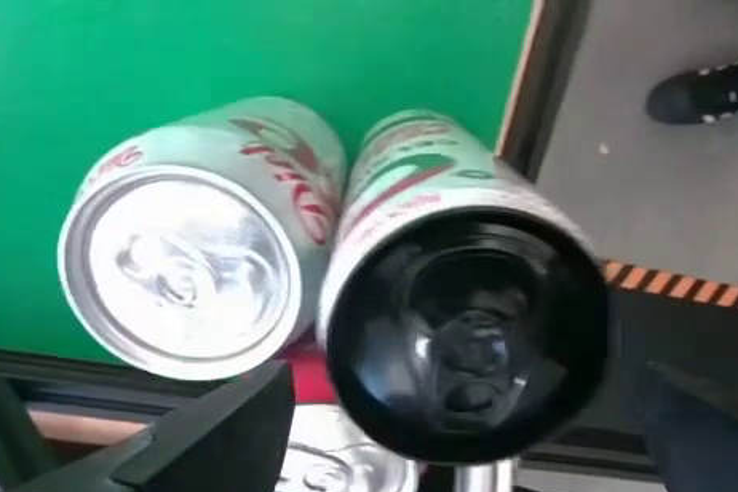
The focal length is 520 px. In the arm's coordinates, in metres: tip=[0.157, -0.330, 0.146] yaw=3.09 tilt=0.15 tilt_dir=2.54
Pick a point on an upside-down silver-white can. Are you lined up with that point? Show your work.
Upside-down silver-white can: at (465, 328)
Spot straight below the gripper: (467, 383)
Gap right in the picture ≈ -0.003 m
Gap up in the picture ≈ 0.019 m
Picture right, in the arm's axes = (cos(yaw), sin(yaw)) = (cos(3.09), sin(3.09)) = (-0.999, 0.052)
Picture up, in the arm's axes = (-sin(yaw), cos(yaw)) = (-0.052, -0.999)
Move = gap right * picture right + gap up * picture up = -0.003 * (-0.999, 0.052) + 0.019 * (-0.052, -0.999) = (0.002, -0.019) m
New position = tip + move = (0.157, -0.330) + (0.002, -0.019) = (0.159, -0.349) m
Distance to move = sqrt(0.002^2 + (-0.019)^2) = 0.019 m
Lined up (within 0.02 m)? 0.019 < 0.02, so yes
